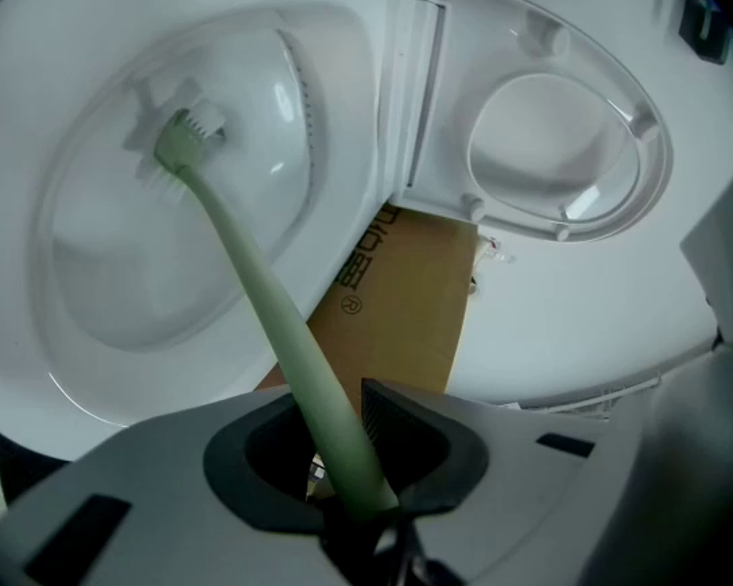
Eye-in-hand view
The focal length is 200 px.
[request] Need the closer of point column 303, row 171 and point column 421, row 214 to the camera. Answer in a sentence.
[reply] That's point column 303, row 171.
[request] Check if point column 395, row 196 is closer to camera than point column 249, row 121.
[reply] no
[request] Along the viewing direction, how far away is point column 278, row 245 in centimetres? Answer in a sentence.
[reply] That's 30.3 centimeters.
